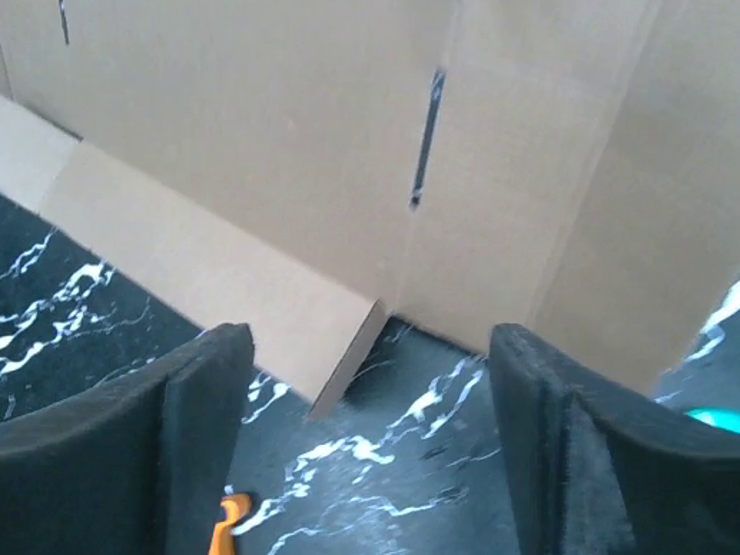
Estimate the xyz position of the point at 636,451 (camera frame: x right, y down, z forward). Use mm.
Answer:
(32, 21, 65)

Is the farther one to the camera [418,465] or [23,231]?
[23,231]

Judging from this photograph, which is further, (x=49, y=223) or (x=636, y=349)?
(x=49, y=223)

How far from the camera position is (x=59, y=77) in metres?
0.353

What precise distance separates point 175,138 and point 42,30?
0.118m

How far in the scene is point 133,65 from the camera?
1.001 feet

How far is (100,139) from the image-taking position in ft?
1.164

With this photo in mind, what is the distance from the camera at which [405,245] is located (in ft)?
0.838

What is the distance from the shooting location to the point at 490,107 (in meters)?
0.201

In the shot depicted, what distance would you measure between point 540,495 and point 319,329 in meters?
0.187

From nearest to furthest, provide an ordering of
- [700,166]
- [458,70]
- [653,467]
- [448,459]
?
[653,467]
[700,166]
[458,70]
[448,459]

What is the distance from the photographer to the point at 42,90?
0.370 meters

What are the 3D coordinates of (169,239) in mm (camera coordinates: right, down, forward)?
(-113, -22, 325)

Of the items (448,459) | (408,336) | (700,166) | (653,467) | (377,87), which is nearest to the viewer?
(653,467)

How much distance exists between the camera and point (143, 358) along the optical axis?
33.6 cm

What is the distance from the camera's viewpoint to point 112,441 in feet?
0.246

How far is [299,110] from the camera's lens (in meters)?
0.255

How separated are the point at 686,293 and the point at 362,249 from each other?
0.141 m

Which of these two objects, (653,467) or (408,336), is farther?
(408,336)

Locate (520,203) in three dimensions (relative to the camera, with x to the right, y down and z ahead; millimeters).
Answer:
(57, -28, 210)

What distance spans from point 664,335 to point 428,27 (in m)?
0.140

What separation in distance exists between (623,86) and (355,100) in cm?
10.8

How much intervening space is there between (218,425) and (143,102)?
9.88 inches
